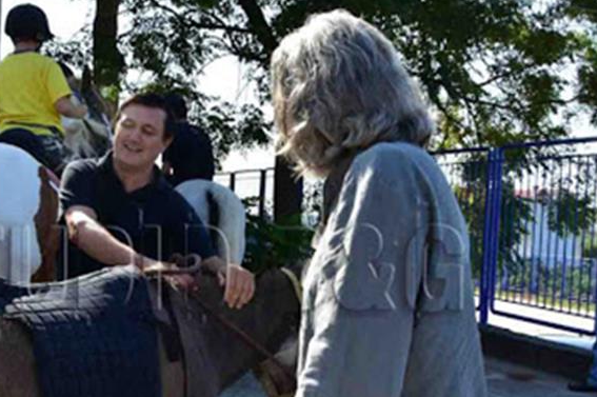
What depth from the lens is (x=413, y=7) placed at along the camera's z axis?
985 centimetres

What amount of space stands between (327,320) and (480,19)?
30.8ft

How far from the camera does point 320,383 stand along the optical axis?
1598 millimetres

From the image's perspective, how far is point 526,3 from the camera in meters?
12.9

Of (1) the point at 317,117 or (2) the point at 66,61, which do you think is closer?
(1) the point at 317,117

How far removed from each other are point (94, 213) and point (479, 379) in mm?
2028

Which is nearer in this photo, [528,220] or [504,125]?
[528,220]

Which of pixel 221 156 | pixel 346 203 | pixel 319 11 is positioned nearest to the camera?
pixel 346 203

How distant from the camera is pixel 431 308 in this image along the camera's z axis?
1727 mm

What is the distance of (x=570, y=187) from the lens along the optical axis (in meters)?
10.0

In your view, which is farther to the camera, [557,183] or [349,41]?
[557,183]

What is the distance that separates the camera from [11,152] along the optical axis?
518 cm

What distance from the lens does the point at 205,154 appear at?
251 inches

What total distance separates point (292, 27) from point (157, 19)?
2.11m

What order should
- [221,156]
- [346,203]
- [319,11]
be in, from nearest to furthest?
[346,203]
[319,11]
[221,156]

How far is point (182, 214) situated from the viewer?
3.74 metres

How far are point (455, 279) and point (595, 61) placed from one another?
12.9 metres

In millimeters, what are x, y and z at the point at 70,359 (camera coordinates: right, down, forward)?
(-669, 473, 2720)

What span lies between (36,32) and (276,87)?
13.4 feet

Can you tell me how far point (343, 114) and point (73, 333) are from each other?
136 centimetres

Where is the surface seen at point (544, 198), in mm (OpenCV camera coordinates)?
(2582, 9, 10387)

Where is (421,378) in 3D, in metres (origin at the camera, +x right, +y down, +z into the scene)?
(0.22, 0.33, 1.73)

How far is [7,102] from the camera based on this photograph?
5.65 metres
